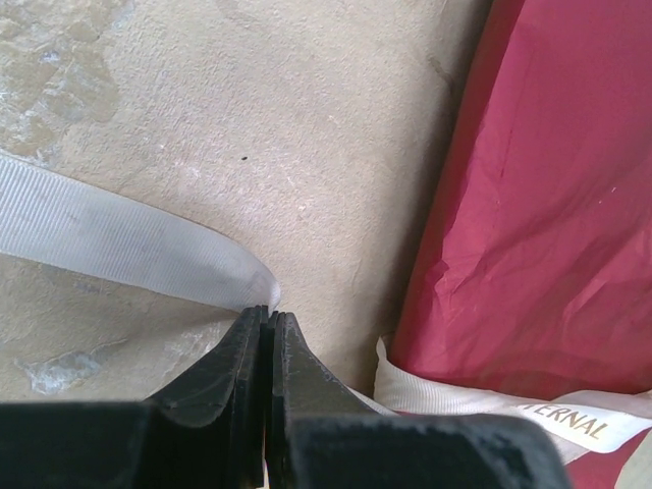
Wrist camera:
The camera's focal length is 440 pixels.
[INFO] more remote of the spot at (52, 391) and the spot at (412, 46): The spot at (412, 46).
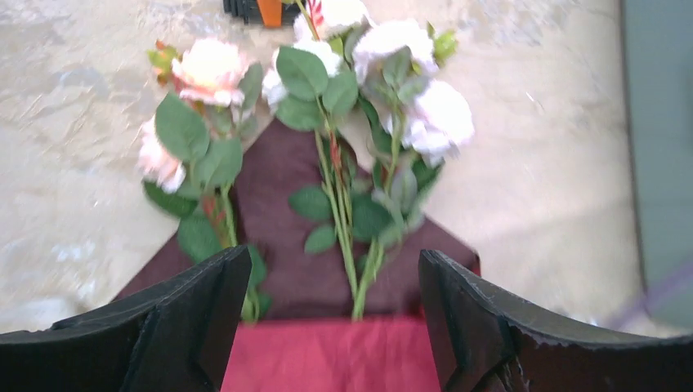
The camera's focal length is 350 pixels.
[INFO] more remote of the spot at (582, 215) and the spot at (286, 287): The spot at (582, 215).
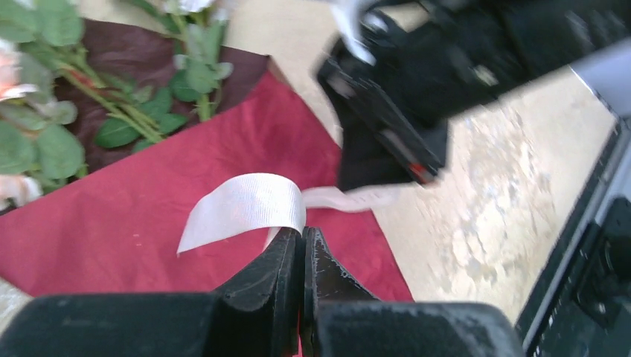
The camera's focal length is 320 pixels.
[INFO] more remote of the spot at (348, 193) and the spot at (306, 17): The spot at (306, 17).
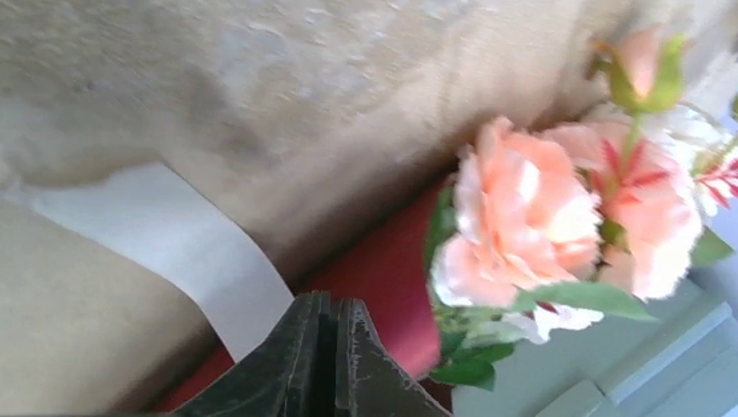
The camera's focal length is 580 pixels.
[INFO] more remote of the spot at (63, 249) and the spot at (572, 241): The spot at (572, 241).
